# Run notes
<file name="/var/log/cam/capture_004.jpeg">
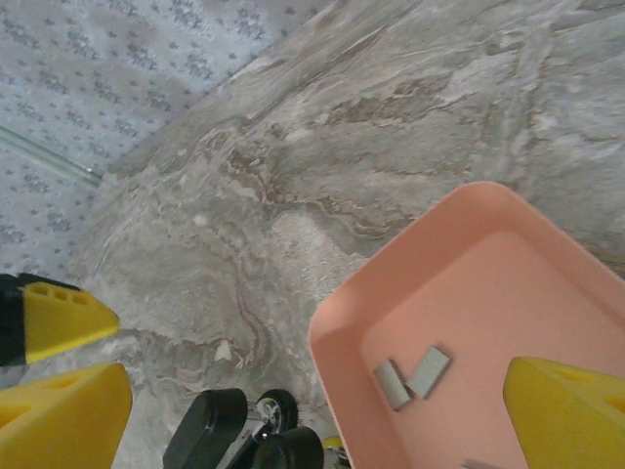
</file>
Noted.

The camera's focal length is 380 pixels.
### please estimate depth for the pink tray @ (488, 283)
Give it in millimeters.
204 mm

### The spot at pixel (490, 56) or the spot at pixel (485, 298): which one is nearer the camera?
the spot at pixel (485, 298)

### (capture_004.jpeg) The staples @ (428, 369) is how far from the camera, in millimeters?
201 mm

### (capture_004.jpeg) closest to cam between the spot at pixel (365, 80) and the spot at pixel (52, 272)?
the spot at pixel (365, 80)

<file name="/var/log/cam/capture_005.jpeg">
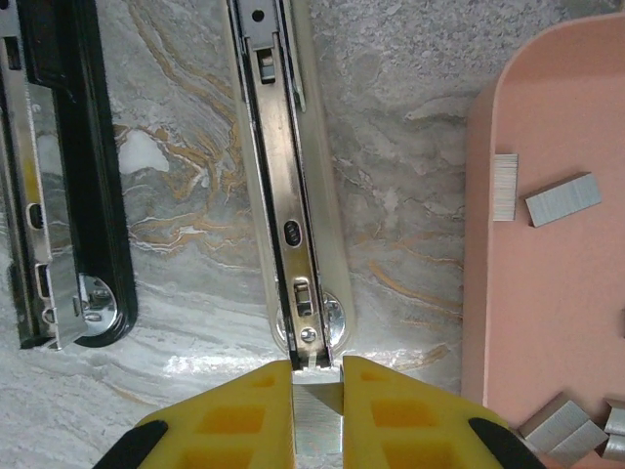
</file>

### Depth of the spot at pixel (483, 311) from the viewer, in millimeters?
118 mm

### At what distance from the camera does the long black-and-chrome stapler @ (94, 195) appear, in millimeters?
153 mm

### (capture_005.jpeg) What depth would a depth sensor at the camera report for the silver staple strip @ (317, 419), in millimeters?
96 mm

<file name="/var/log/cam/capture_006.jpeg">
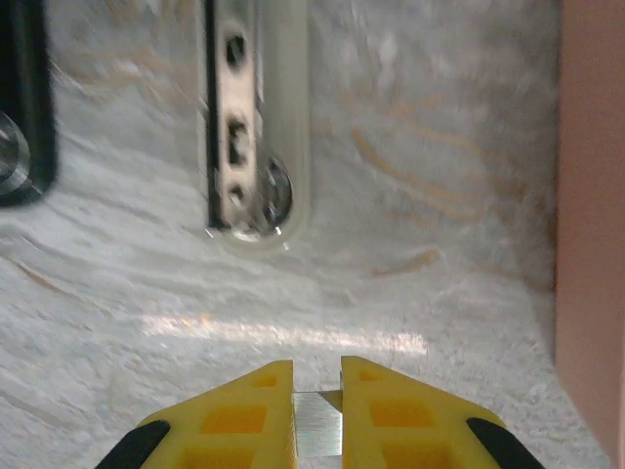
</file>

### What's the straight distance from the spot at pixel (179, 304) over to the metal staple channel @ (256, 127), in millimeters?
79 mm

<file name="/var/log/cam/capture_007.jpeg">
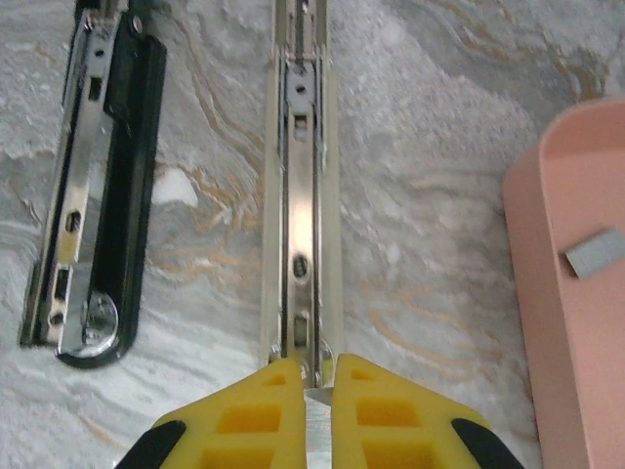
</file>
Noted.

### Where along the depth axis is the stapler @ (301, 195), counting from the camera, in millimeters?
145 mm

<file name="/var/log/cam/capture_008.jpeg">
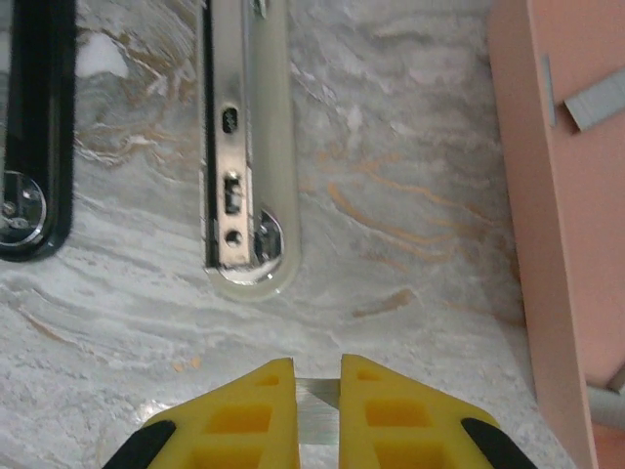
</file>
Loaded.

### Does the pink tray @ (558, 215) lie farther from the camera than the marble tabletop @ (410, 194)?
no

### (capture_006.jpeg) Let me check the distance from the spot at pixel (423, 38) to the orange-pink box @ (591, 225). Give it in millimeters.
74 mm

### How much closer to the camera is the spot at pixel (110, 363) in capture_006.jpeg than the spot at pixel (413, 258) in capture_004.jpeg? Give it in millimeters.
63 mm

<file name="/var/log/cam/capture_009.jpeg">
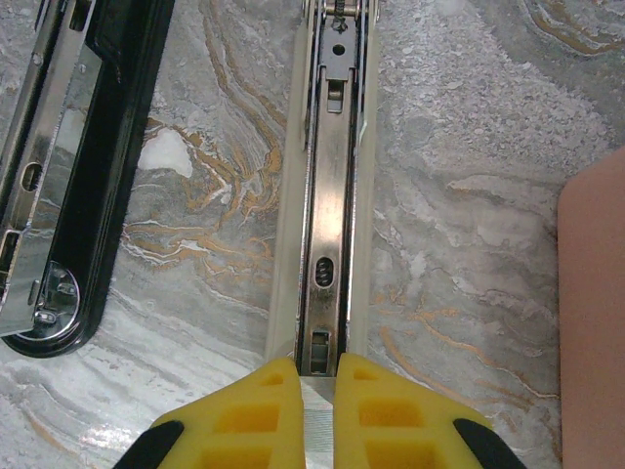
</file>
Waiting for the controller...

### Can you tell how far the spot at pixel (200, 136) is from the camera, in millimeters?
147 mm

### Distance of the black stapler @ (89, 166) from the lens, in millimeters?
135 mm

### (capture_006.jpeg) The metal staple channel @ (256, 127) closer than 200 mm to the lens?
yes

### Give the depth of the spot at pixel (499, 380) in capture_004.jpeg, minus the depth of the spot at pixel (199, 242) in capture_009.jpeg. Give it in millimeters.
37 mm

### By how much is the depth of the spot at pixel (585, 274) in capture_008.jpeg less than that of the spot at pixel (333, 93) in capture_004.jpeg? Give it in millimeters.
243 mm

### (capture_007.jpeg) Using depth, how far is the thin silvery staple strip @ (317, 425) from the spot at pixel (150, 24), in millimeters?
204 mm

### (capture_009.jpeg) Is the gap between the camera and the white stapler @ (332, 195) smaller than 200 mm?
yes

